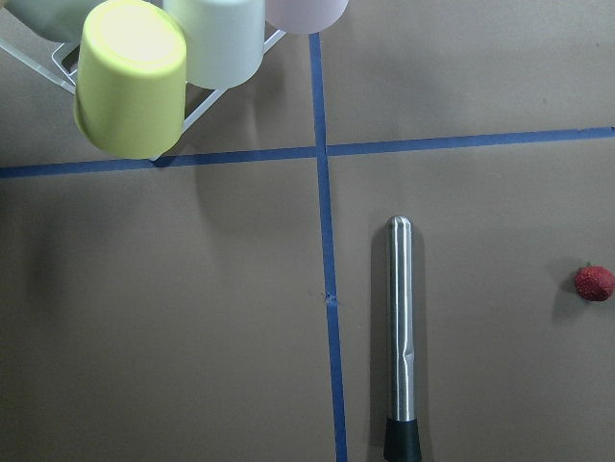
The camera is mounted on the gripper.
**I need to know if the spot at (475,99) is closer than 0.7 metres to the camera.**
Yes

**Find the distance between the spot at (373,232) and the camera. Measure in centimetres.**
Roughly 40.1 centimetres

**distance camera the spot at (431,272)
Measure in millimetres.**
Roughly 399 millimetres

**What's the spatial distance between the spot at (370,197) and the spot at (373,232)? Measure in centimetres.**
Roughly 3.1 centimetres

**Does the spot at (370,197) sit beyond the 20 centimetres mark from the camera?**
Yes

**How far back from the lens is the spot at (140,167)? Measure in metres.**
Roughly 0.406 metres

